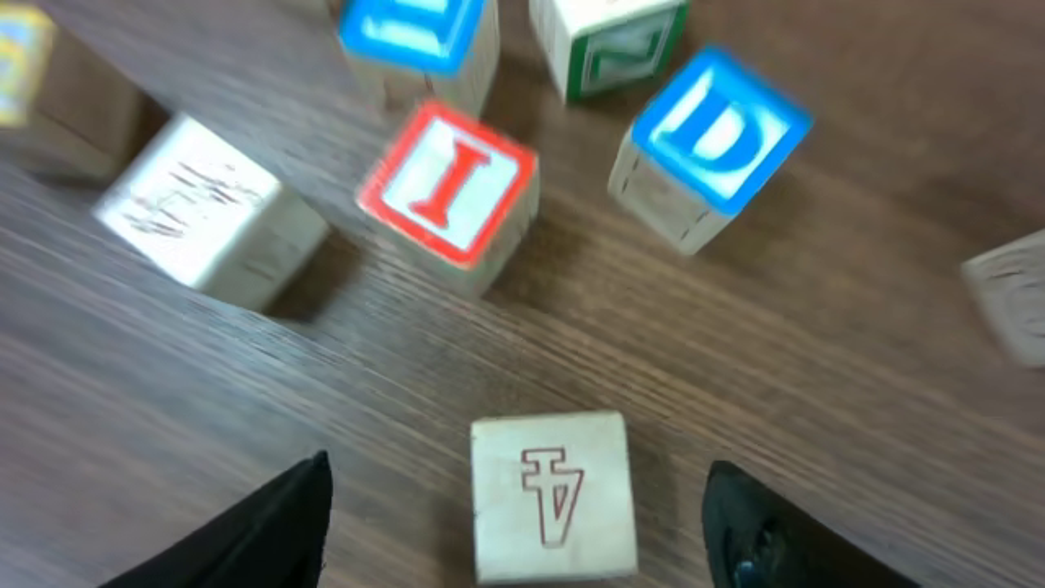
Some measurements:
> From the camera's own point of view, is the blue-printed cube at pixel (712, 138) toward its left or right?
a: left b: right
b
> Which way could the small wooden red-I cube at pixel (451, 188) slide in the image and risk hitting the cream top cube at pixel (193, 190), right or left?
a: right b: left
b
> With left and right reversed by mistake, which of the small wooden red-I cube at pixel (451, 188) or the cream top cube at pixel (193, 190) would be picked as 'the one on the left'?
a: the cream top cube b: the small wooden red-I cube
b
